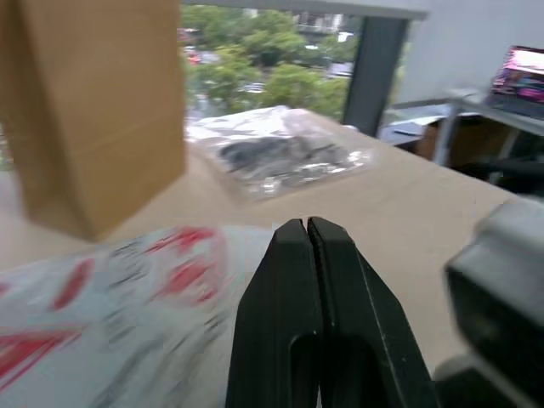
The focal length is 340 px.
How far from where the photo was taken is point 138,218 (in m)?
0.419

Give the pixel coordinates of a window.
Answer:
[280, 68]

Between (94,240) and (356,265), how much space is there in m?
0.374

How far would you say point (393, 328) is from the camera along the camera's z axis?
0.061m

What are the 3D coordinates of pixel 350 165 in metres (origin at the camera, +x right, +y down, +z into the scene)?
(0.134, -0.068, 0.571)

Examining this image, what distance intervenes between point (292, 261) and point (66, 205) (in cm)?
36.1

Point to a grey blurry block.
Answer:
(502, 288)

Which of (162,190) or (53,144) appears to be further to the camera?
(162,190)

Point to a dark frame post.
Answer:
(370, 73)

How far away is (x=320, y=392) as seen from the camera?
2.54 inches

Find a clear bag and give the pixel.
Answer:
(275,157)

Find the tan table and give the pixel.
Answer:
[408,204]

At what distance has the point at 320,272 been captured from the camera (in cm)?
7.0

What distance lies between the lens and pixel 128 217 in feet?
1.353

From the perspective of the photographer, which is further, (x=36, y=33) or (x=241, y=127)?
(x=241, y=127)

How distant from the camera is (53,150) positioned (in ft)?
1.024

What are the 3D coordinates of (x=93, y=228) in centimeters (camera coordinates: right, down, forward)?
(-19.8, 2.5, 36.8)

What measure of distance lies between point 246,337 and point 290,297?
0.035 ft

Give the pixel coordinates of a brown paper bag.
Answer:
(89, 110)

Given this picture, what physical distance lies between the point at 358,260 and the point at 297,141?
0.505 meters

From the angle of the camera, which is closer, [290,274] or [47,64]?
[290,274]

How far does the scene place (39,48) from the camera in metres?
0.253

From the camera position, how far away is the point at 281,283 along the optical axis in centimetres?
6.6
